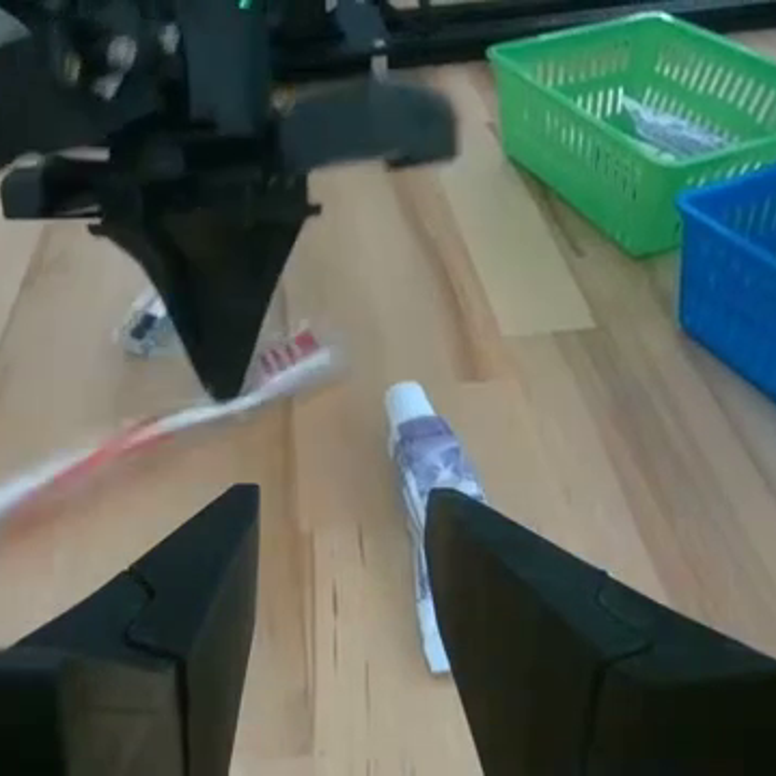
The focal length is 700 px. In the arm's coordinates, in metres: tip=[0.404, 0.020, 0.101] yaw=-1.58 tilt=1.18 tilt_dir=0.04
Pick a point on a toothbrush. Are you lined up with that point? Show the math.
Toothbrush: at (123, 449)
Spot straight below the gripper: (372, 764)
Error right in the image ≈ -0.087 m
Error up in the image ≈ 0.118 m
Image right, in the arm's axes = (cos(yaw), sin(yaw)) = (cos(-1.58), sin(-1.58)) = (-0.009, -1.000)
Image up, in the arm's axes = (-sin(yaw), cos(yaw)) = (1.000, -0.009)
Move = error right × image right + error up × image up = -0.087 × (-0.009, -1.000) + 0.118 × (1.000, -0.009) = (0.119, 0.086) m
Goal = tip + move = (0.404, 0.020) + (0.119, 0.086) = (0.523, 0.106) m
Distance to move = √(0.119² + 0.086²) = 0.147 m
Lined up (within 0.02 m)? 0.147 ≥ 0.02, so no
